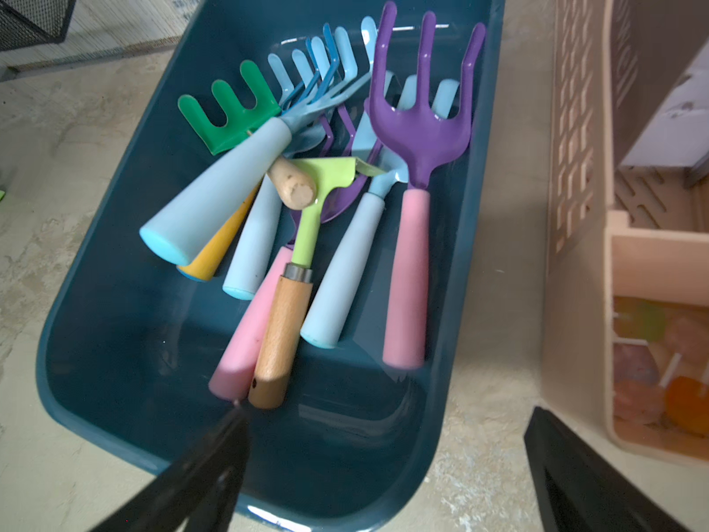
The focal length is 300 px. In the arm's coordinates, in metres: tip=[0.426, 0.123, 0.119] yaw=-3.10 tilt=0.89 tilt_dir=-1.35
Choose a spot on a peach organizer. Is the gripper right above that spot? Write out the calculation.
Peach organizer: pixel (659, 258)
Going straight down, the gripper lands at: (426, 418)
Gap right in the picture: about 0.098 m
Gap up in the picture: about 0.056 m
Picture right, in the arm's axes = (cos(yaw), sin(yaw)) = (cos(-3.10), sin(-3.10)) = (-0.999, -0.042)
Picture up, in the arm's axes = (-sin(yaw), cos(yaw)) = (0.042, -0.999)
Move = gap right * picture right + gap up * picture up = 0.098 * (-0.999, -0.042) + 0.056 * (0.042, -0.999) = (-0.096, -0.060) m
New position = tip + move = (0.426, 0.123) + (-0.096, -0.060) = (0.330, 0.063) m
Length of the move = sqrt((-0.096)^2 + (-0.060)^2) = 0.113 m
Lined up (within 0.02 m)? 0.113 >= 0.02, so no
